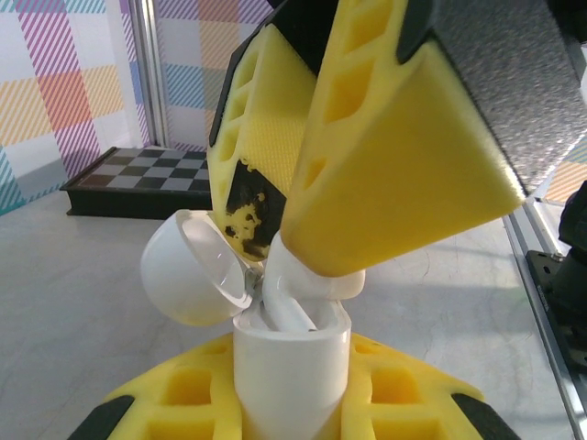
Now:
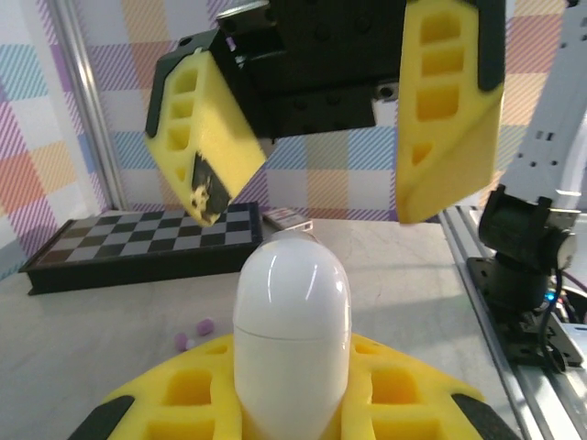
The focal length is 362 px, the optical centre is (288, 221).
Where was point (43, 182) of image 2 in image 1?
[91, 105]
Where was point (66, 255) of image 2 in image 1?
[107, 180]
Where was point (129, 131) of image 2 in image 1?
[182, 65]
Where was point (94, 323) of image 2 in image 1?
[128, 252]
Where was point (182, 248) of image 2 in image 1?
hidden
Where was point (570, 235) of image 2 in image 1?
out of view
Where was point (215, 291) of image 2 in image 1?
hidden
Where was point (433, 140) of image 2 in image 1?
moved
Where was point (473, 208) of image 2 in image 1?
[538, 200]
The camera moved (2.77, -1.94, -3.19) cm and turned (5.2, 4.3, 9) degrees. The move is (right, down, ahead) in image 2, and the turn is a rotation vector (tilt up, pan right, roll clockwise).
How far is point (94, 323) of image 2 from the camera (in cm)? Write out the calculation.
Match in image 1: (128, 252)
Lens distortion: small
Without the rotation = (128, 252) rotated by (-5.2, -4.3, -9) degrees = (102, 315)
Parallax in x = 102 − 94 = 8 px, too small to triangulate
Estimated depth ≈ 46.7 cm
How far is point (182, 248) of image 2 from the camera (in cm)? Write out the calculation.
Match in image 1: hidden, so can't triangulate
Estimated depth ≈ 54.9 cm
